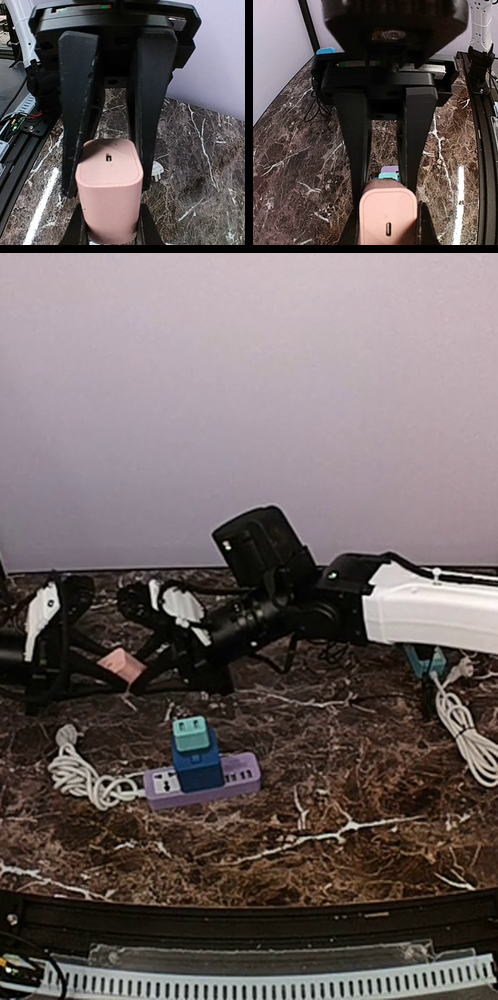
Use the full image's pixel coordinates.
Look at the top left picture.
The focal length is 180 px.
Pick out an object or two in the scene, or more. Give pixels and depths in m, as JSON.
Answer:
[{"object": "pink plug", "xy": [108, 186], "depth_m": 0.063}, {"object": "loose white plug", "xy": [158, 171], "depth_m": 0.337}]

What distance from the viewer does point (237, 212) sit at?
0.321m

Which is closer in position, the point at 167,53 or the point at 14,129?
the point at 167,53

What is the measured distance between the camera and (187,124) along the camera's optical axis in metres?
0.484

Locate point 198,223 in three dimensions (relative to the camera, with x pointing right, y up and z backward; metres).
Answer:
(0.163, -0.210, -0.301)

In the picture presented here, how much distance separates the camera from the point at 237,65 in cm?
45.9

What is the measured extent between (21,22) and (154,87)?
13.52 inches

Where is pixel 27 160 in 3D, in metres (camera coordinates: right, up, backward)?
(-0.205, -0.083, -0.336)

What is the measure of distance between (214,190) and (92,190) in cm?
39.6

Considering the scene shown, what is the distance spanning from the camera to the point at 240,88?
512 millimetres

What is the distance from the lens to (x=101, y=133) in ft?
1.363

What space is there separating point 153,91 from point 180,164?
0.356 metres

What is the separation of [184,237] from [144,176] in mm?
304

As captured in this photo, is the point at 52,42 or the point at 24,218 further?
the point at 24,218

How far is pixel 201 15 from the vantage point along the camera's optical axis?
0.384 m

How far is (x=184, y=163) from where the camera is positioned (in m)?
0.396

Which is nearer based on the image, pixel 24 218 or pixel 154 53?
pixel 154 53

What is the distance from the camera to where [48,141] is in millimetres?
377
